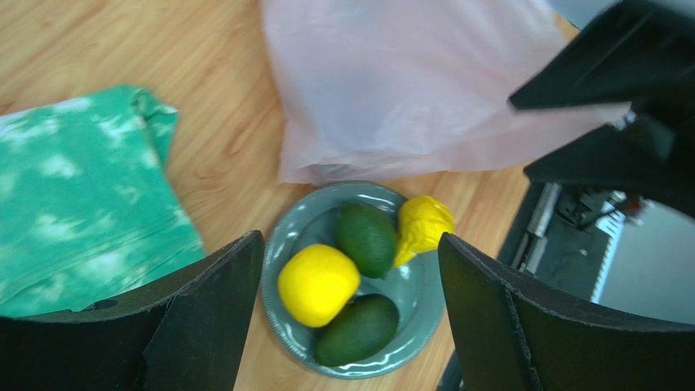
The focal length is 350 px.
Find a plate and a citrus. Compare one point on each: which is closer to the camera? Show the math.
Plate: pixel (281, 236), depth ~ 39.1 cm
Citrus: pixel (318, 283), depth ~ 32.8 cm
Comparison: 32.8 < 39.1
Closer: citrus
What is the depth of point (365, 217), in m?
0.369
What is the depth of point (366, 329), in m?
0.347
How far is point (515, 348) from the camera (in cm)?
8.0
